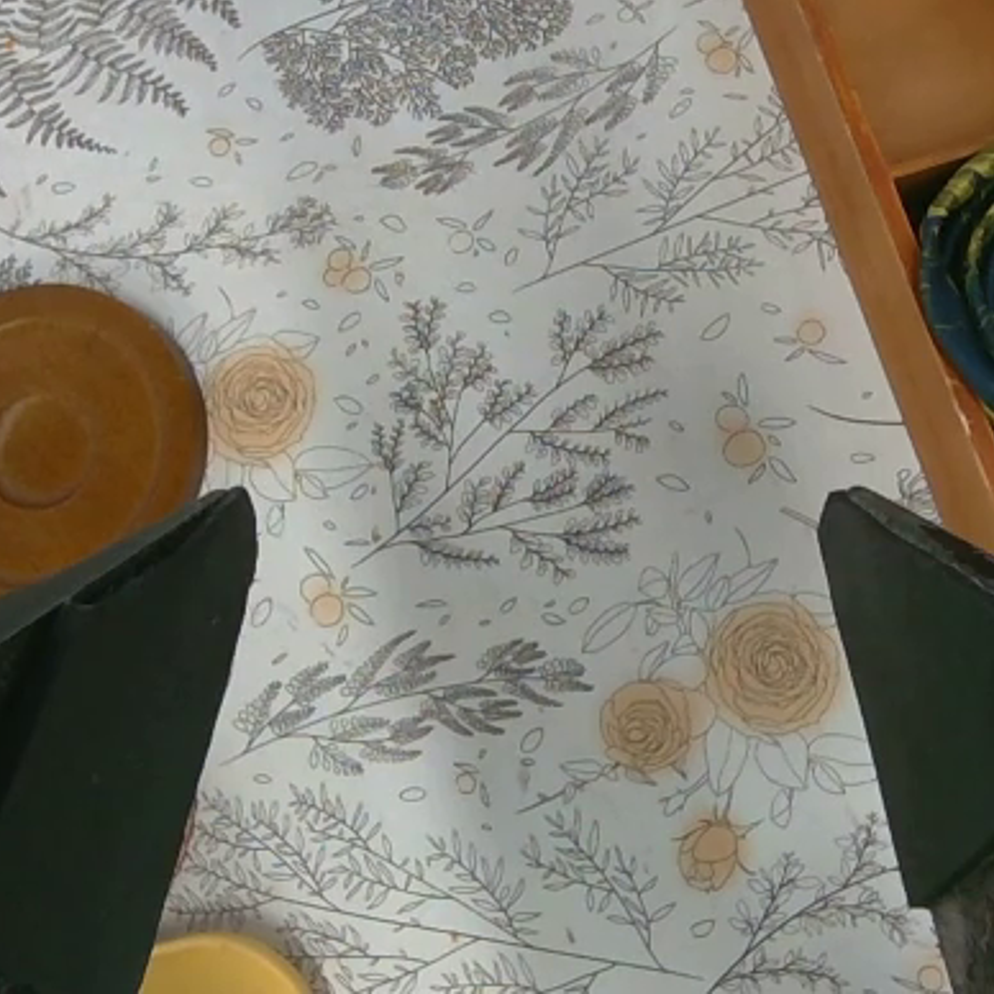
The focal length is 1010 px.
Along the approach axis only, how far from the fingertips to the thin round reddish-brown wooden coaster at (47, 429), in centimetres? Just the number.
11.9
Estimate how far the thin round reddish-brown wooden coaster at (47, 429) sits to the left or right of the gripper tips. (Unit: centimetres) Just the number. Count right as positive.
-16.3
